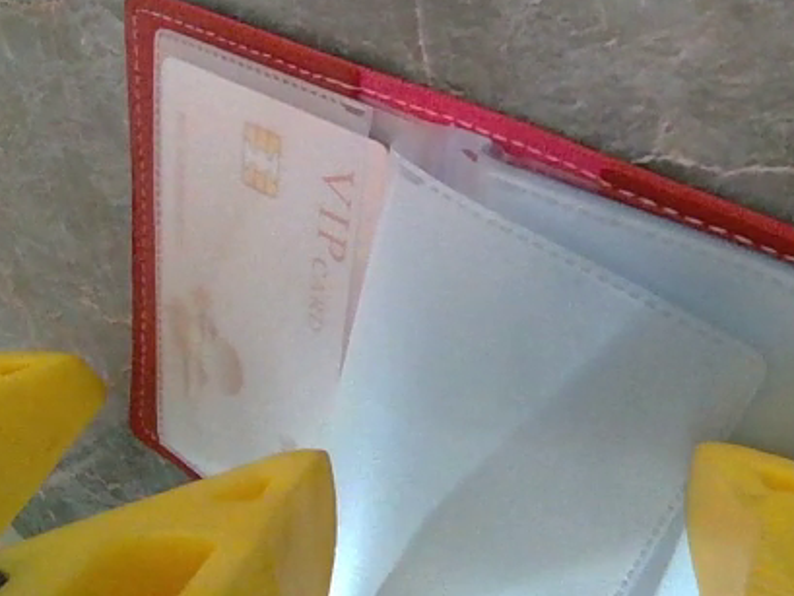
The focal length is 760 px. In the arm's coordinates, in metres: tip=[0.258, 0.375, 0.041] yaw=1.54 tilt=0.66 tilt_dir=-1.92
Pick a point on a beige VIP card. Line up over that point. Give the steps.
Beige VIP card: pixel (270, 191)
Where the gripper would land: (565, 430)
Error right in the picture ≈ -0.058 m
Error up in the picture ≈ 0.025 m
Picture right, in the arm's axes = (cos(yaw), sin(yaw)) = (cos(1.54), sin(1.54)) = (0.031, 1.000)
Picture up, in the arm's axes = (-sin(yaw), cos(yaw)) = (-1.000, 0.031)
Move = error right · picture right + error up · picture up = -0.058 · (0.031, 1.000) + 0.025 · (-1.000, 0.031) = (-0.027, -0.057) m
Target = tip + move = (0.258, 0.375) + (-0.027, -0.057) = (0.231, 0.318) m
Distance to move = √((-0.027)² + (-0.057)²) = 0.063 m
Lined up to begin with (within 0.02 m)? 0.063 ≥ 0.02, so no
